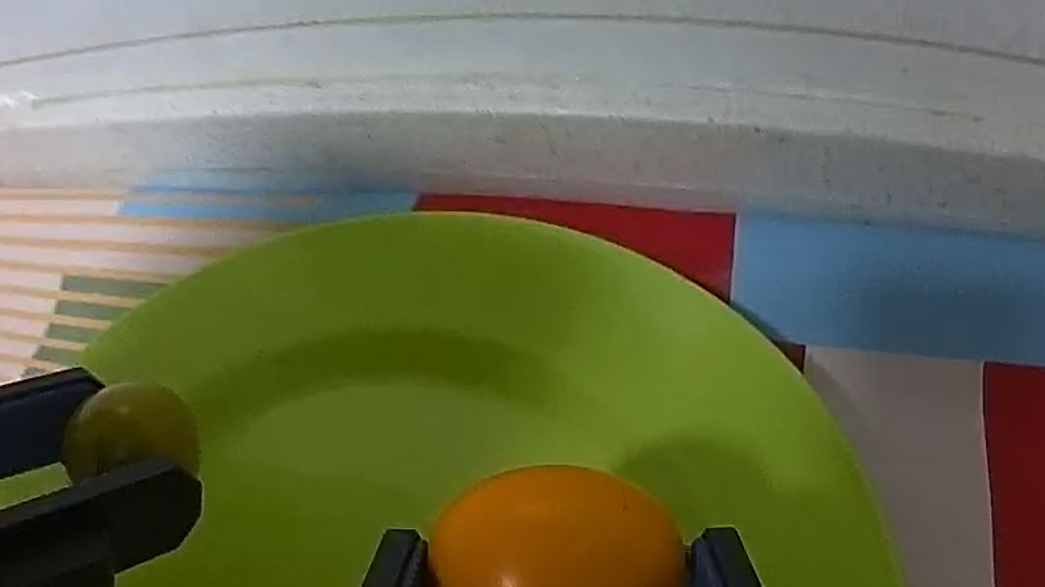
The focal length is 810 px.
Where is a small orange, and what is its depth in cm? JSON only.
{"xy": [557, 570], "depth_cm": 10.6}
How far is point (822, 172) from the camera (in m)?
0.19
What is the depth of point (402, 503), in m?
0.18
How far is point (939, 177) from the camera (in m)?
0.18
